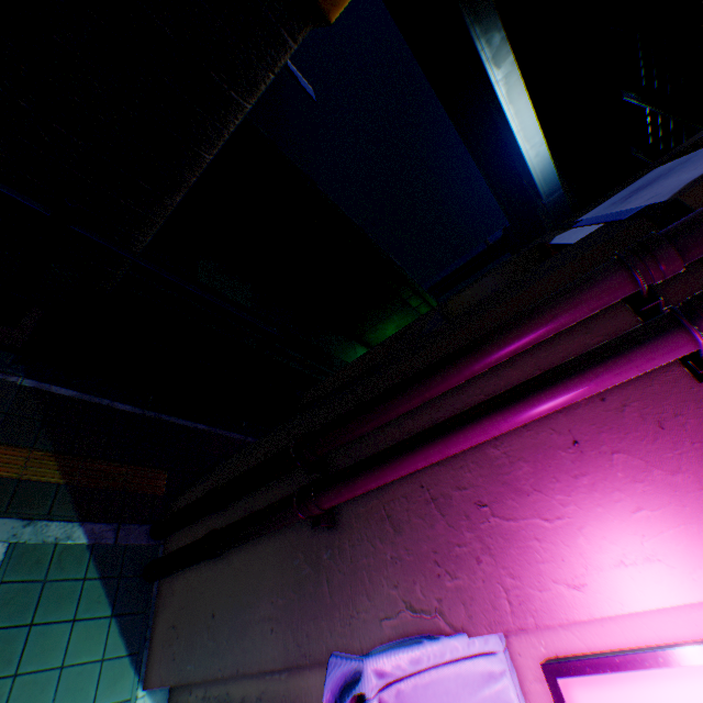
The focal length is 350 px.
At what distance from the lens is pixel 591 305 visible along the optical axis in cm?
187

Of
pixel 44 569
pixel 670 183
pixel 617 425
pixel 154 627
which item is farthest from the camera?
pixel 154 627

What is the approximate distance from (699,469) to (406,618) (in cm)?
176

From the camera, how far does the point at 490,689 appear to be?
185cm

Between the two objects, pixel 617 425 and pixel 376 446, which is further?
pixel 376 446

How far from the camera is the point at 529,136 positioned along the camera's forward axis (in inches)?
565

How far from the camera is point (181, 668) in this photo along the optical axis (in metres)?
3.30

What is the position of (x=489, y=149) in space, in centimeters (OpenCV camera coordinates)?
(1011, -1478, 2578)

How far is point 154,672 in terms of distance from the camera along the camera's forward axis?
354 centimetres

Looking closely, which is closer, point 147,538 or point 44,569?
point 44,569

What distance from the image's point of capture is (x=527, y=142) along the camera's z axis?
47.6 feet

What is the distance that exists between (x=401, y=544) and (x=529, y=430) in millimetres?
1137

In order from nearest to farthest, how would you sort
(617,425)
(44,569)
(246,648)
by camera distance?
(617,425) → (246,648) → (44,569)

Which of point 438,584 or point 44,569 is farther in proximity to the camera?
point 44,569

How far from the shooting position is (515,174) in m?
27.6

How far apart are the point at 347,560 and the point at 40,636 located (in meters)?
3.08

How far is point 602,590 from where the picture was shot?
1.65m

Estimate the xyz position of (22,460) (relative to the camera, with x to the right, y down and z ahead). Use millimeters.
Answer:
(-3508, 1165, 3748)

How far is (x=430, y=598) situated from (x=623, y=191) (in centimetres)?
468

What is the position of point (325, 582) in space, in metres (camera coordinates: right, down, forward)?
(-0.19, 1.74, 2.64)

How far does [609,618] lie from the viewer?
5.90ft

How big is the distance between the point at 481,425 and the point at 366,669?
130 cm

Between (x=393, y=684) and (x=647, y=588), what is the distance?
1249mm
